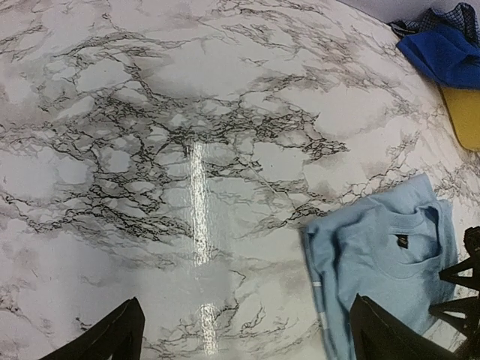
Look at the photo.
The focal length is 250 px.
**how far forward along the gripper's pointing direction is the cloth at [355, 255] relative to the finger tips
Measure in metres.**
Approx. 0.135 metres.

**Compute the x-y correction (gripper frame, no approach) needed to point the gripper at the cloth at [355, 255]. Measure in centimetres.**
The in-plane displacement from the gripper axis to the cloth at [355, 255] amounts to 12.0 centimetres to the right and 8.8 centimetres down.

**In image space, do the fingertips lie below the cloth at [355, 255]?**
Yes.

